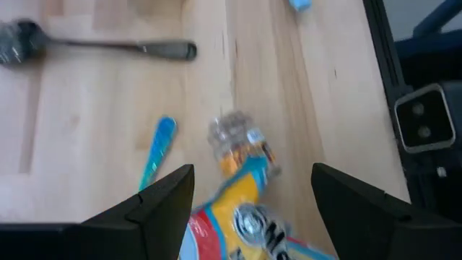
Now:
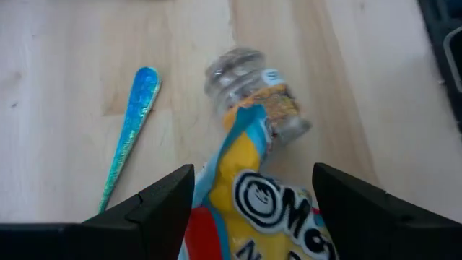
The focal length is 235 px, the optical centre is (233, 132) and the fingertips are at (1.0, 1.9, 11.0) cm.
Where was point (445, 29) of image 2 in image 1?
[398, 95]
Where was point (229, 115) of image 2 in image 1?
[225, 160]
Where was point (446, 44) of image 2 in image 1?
[395, 108]
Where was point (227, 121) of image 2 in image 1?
[222, 166]
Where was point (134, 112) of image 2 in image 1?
[156, 149]
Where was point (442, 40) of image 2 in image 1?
[395, 103]
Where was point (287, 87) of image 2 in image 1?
[265, 143]
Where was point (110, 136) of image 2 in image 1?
[138, 166]
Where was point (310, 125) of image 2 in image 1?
[280, 171]
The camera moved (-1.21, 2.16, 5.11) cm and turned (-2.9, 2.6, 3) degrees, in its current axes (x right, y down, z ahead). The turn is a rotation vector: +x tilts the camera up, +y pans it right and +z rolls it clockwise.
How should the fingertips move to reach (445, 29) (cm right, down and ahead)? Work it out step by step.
In image 1: (398, 95)
Lens distortion: small
Without the rotation = (398, 95) rotated by (2.9, -2.6, -3) degrees = (382, 76)
Disparity in x = 382 - 445 = -63 px
Pixels from centre = 382 - 233 = 149 px
Depth = (focal length × move right - pixels from centre × move ahead) / disparity = (235 × (-1.21) - 149 × 5.11) / (-63) = (-284.35 - 761.39) / (-63) = -1045.74 / (-63) = 16.6 cm
Right of the camera ≈ 15.2 cm
Down from the camera ≈ -7.3 cm
From the fingertips = (right, down, depth) - fingertips = (15.2, -7.3, 16.6) - (1.0, 1.9, 11.0) = (14.2, -9.2, 5.6) cm
Between the fingers? no
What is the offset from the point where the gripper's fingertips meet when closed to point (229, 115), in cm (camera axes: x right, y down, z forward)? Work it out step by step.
In image 1: (225, 160)
Lens distortion: small
Without the rotation = (225, 160) rotated by (2.9, -2.6, -3) degrees = (216, 149)
Disparity in y = 149 - 115 = 34 px
Pixels from centre = 149 - 132 = 17 px
Depth = (focal length × move down - pixels from centre × move ahead) / disparity = (235 × 2.16 - 17 × 5.11) / 34 = (507.6 - 86.87) / 34 = 420.73 / 34 = 12.4 cm
Right of the camera = (x - centre x) × depth / focal length = (229 - 233) × 12.4 / 235 = -0.2 cm
Down from the camera = (y - centre y) × depth / focal length = (115 - 132) × 12.4 / 235 = -0.9 cm
From the fingertips = (right, down, depth) - fingertips = (-0.2, -0.9, 12.4) - (1.0, 1.9, 11.0) = (-1.2, -2.8, 1.4) cm
Between the fingers? no
